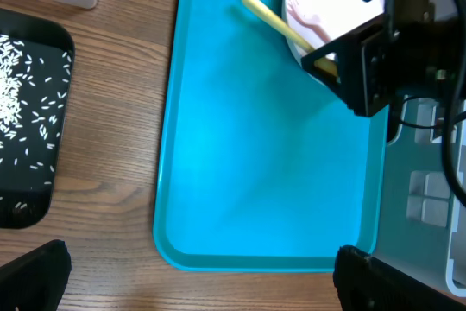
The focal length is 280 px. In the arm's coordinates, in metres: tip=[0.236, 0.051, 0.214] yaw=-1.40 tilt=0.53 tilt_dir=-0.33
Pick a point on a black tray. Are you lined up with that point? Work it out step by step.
Black tray: pixel (16, 182)
Spot straight below the gripper: (147, 188)
Offset right in the image ≈ -0.128 m
Offset up in the image ≈ 0.008 m
Image right, in the arm's axes = (cos(yaw), sin(yaw)) = (cos(-1.40), sin(-1.40)) = (0.170, -0.985)
Image up, in the arm's axes = (-sin(yaw), cos(yaw)) = (0.985, 0.170)
Move = offset right × image right + offset up × image up = -0.128 × (0.170, -0.985) + 0.008 × (0.985, 0.170) = (-0.014, 0.127) m
Goal = tip + move = (0.236, 0.051) + (-0.014, 0.127) = (0.222, 0.178) m
Distance to move = √((-0.014)² + 0.127²) = 0.128 m
Lined up (within 0.02 m)? 0.128 ≥ 0.02, so no
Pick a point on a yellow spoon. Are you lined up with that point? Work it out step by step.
Yellow spoon: pixel (285, 29)
Spot straight below the gripper: (147, 188)
Offset right in the image ≈ 0.153 m
Offset up in the image ≈ 0.184 m
Image right, in the arm's axes = (cos(yaw), sin(yaw)) = (cos(-1.40), sin(-1.40)) = (0.170, -0.985)
Image up, in the arm's axes = (-sin(yaw), cos(yaw)) = (0.985, 0.170)
Move = offset right × image right + offset up × image up = 0.153 × (0.170, -0.985) + 0.184 × (0.985, 0.170) = (0.207, -0.119) m
Goal = tip + move = (0.236, 0.051) + (0.207, -0.119) = (0.443, -0.068) m
Distance to move = √(0.207² + (-0.119)²) = 0.239 m
Lined up (within 0.02 m)? 0.239 ≥ 0.02, so no
